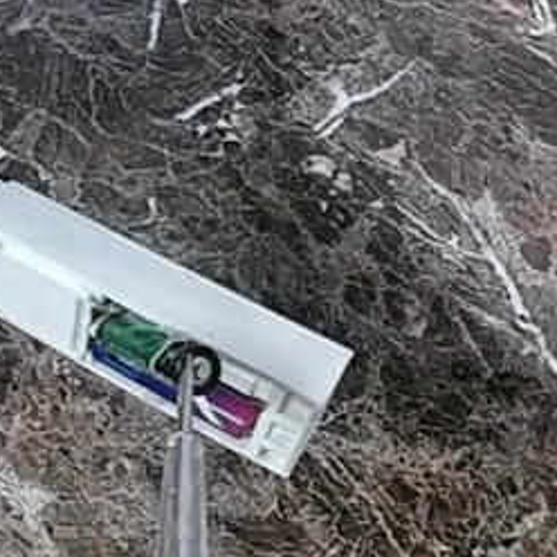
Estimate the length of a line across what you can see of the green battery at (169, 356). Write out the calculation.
True span ~ 3.3 cm
Endpoints: (94, 321), (218, 379)
Span in the image = sqrt((218 - 94)**2 + (379 - 321)**2) = 137 px
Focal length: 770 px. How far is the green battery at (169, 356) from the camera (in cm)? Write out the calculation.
Depth = focal length * true span / span in the image = 770 * 3.3 / 137 = 18.5 cm
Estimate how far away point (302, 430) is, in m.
0.166
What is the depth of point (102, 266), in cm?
18.1
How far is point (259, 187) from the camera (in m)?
0.366
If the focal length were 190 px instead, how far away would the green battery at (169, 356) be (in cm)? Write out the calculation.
Depth = focal length * true span / span in the image = 190 * 3.3 / 137 = 4.6 cm
